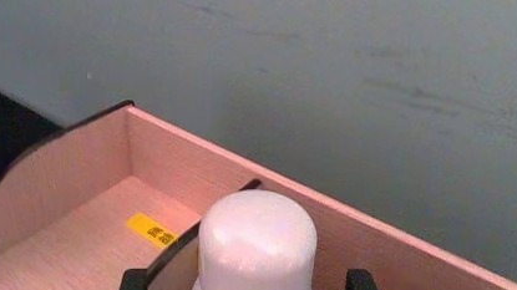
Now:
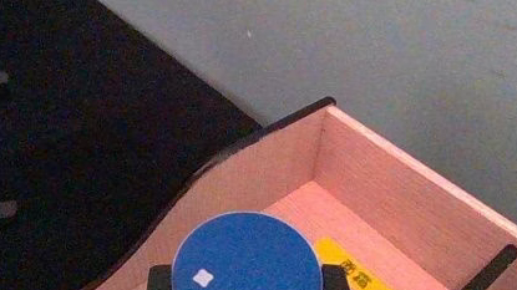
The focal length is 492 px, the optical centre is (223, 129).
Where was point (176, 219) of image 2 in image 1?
out of view
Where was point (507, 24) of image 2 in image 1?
[257, 31]
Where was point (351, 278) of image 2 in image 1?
[157, 238]
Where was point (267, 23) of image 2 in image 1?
[100, 63]
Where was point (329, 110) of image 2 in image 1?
[129, 109]
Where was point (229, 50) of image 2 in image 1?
[76, 93]
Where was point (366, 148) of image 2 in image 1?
[158, 134]
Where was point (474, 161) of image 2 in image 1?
[266, 145]
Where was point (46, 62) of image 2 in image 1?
out of view
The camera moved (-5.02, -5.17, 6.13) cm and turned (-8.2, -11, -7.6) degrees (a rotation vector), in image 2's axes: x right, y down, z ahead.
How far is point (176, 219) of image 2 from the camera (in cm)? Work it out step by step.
Same point in image 1: out of view, so can't triangulate
Depth by eye ≈ 22.5 cm
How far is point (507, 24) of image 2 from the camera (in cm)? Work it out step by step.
Same point in image 1: (257, 31)
Lens distortion: small
Corrected for the turn = (257, 31) rotated by (8.2, 11, 7.6) degrees = (376, -37)
Parallax in x = 376 - 507 = -131 px
Pixels from centre = 376 - 223 = 153 px
Depth = (focal length · move right - pixels from centre · move ahead) / parallax = (492 · (-5.02) - 153 · 6.13) / (-131) = (-2469.84 - 937.89) / (-131) = -3407.73 / (-131) = 26.0 cm
